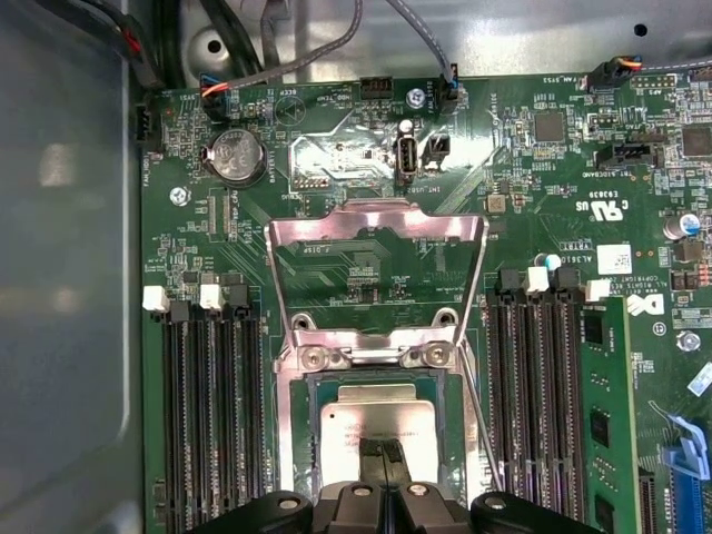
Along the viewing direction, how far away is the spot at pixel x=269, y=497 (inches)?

Roughly 4.1 inches.

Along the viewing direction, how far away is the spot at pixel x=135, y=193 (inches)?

Roughly 6.8 inches.

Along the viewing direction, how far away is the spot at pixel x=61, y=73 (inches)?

Roughly 5.3 inches.

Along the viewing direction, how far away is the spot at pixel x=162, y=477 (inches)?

Roughly 6.6 inches.

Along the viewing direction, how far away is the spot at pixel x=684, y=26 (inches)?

Roughly 7.4 inches.

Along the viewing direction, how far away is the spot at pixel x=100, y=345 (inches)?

Roughly 5.9 inches.

